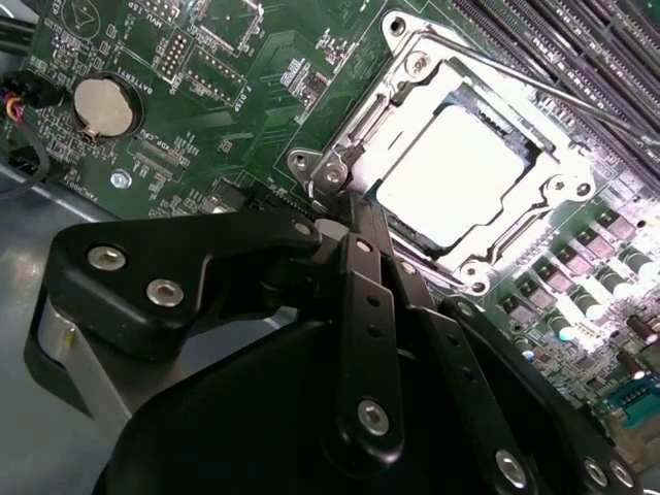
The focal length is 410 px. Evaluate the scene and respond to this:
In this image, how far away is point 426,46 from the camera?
13.2 cm

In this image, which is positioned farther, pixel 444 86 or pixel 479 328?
pixel 444 86

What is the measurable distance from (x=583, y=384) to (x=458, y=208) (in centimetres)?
12.9

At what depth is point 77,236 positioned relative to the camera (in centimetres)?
7.7

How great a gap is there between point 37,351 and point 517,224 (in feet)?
0.517

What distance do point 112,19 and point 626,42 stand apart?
16.9cm

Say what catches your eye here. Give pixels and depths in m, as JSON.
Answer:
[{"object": "socket", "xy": [340, 155], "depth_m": 0.148}, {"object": "cpu", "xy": [454, 174], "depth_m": 0.148}]

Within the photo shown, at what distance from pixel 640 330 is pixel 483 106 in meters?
0.129

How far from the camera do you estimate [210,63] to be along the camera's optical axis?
0.139 m

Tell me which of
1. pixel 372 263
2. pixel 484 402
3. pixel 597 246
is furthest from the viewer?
pixel 597 246

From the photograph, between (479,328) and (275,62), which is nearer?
(479,328)

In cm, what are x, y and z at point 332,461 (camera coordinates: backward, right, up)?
(-6.3, 0.1, -3.4)

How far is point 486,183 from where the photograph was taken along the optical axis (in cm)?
15.0

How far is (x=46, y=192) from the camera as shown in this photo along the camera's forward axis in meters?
0.155

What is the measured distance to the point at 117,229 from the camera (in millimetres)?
84

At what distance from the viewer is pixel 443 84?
5.32 inches

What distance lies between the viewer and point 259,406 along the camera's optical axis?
69 millimetres

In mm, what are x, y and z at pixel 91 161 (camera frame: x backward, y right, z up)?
(-156, -91, 32)
